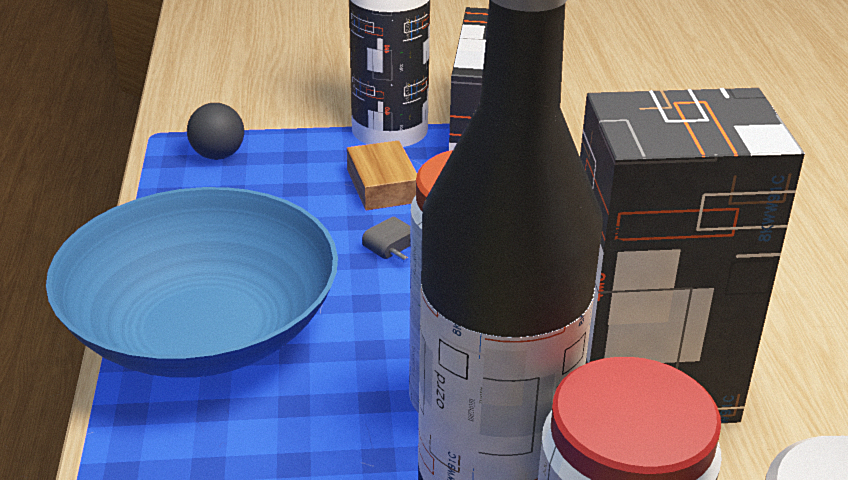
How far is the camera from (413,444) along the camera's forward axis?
2.076 feet

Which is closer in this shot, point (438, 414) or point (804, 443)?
point (804, 443)

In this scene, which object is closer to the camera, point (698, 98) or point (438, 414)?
point (438, 414)

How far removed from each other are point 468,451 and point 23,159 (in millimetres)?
1829

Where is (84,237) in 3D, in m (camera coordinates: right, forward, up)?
(-0.209, 0.712, 0.002)

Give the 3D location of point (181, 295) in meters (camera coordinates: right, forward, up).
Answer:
(-0.154, 0.731, -0.035)

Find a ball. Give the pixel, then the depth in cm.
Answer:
(215, 131), 84.6 cm

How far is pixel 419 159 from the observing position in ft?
2.883

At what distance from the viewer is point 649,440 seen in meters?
0.456

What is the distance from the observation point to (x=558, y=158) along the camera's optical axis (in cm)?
45.1

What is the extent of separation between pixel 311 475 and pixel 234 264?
0.185 meters

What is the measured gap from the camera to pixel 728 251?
0.578 metres

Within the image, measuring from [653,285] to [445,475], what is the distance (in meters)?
0.146

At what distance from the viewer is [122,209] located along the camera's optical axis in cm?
73.2

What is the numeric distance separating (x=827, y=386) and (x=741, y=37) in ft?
1.567

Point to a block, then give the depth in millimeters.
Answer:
(382,174), 821 millimeters

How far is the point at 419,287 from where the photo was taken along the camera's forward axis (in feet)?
1.950

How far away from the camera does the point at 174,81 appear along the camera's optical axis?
3.207ft

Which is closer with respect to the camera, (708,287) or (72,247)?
(708,287)
